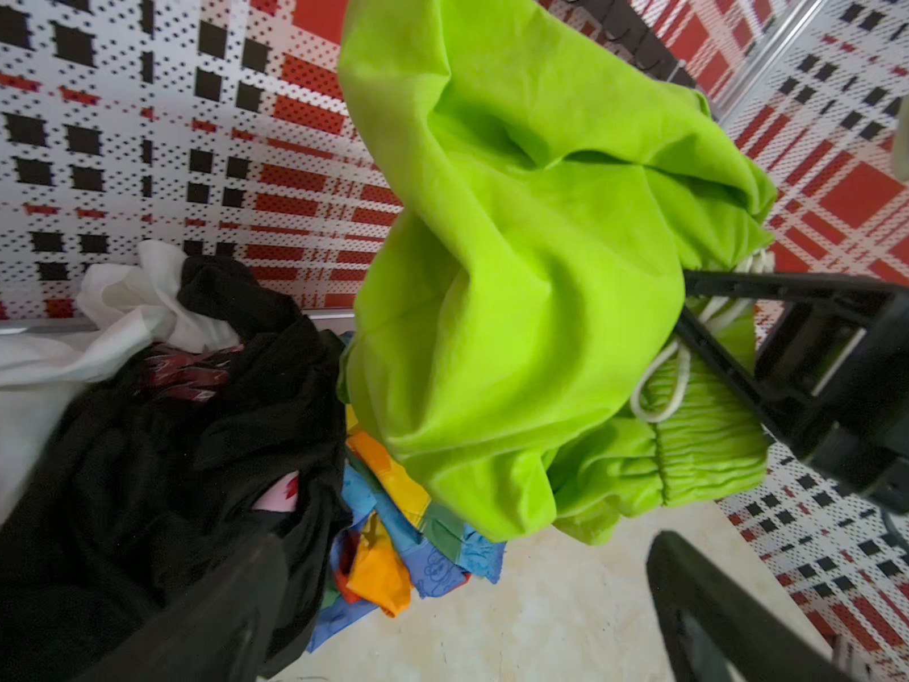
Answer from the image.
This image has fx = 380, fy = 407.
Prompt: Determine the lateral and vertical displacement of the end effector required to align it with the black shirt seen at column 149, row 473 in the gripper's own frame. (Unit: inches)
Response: 6 inches to the left / 2 inches down

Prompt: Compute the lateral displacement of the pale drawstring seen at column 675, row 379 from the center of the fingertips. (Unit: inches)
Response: 4 inches to the right

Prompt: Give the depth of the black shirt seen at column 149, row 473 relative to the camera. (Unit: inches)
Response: 8 inches

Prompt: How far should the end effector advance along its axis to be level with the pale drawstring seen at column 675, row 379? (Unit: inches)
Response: 3 inches

